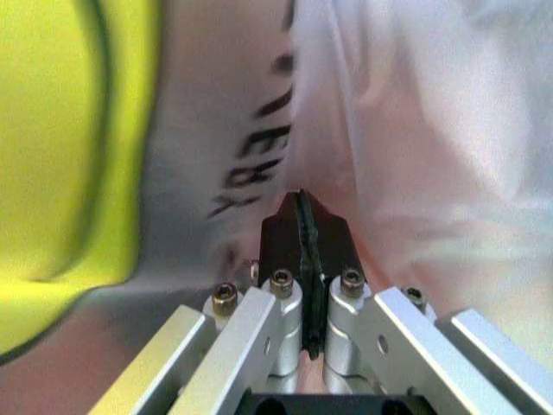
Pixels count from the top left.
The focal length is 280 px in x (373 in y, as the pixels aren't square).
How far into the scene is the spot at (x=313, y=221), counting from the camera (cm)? About 11.5cm.
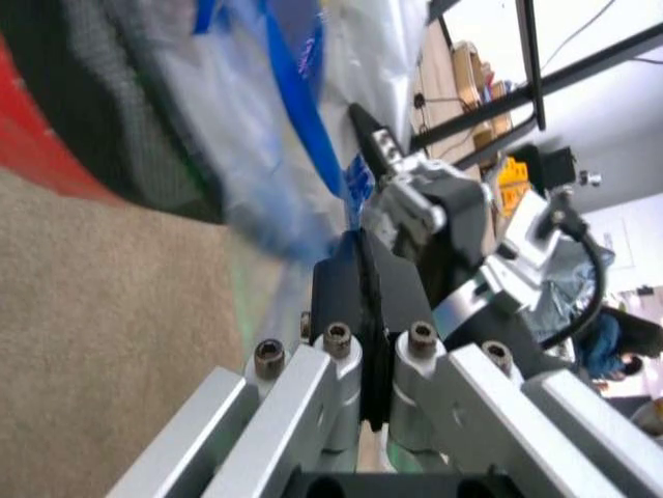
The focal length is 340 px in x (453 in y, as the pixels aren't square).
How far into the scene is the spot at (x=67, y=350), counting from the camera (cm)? About 38.5cm.
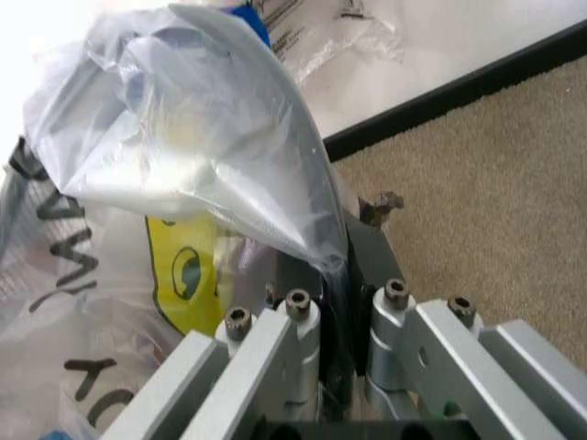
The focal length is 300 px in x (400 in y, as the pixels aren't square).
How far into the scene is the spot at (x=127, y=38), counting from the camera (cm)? About 12.6cm.
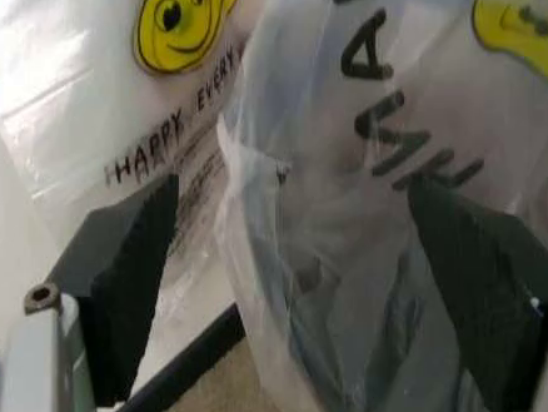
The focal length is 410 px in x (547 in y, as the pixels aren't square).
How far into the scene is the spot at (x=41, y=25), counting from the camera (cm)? About 27.6cm.
